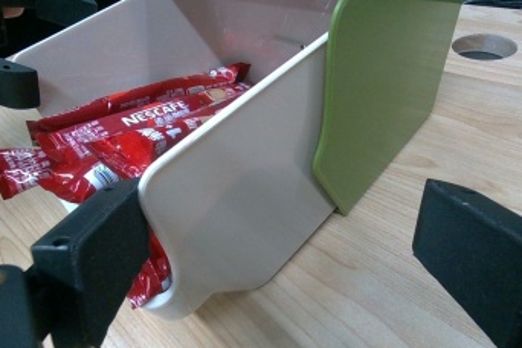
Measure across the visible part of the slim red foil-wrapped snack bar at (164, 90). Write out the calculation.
Actual size ~ 13.1 cm
Opposite edges: (37, 124), (248, 69)
Size in the image = sqrt((248 - 37)**2 + (124 - 69)**2) = 218 px
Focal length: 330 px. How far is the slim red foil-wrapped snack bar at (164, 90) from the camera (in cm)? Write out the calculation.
Distance from the camera = focal length * actual size / size in the image = 330 * 13.1 / 218 = 19.8 cm
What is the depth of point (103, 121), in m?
0.176
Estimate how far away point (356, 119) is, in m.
0.150
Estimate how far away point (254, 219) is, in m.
0.132
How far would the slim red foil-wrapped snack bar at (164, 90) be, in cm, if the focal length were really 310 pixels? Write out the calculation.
Distance from the camera = focal length * actual size / size in the image = 310 * 13.1 / 218 = 18.6 cm
